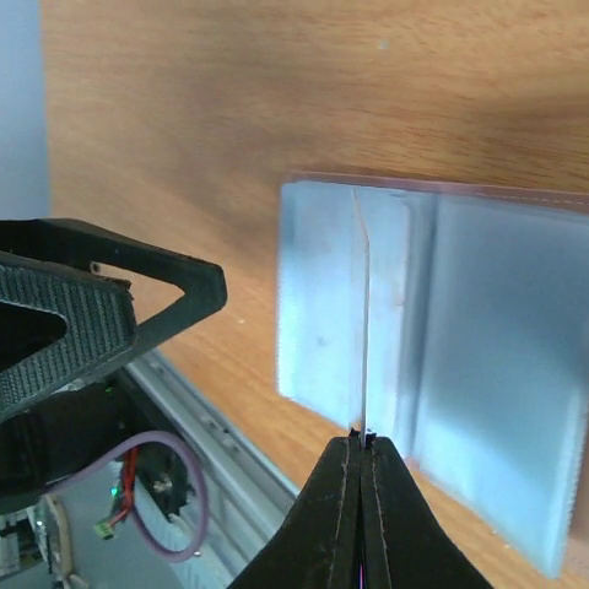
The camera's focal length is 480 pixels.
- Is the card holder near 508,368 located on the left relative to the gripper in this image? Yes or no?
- no
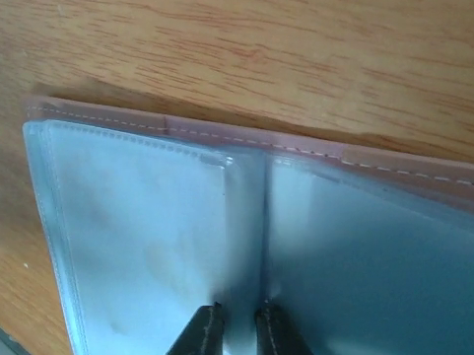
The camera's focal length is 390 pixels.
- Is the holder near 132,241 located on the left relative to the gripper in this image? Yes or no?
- yes
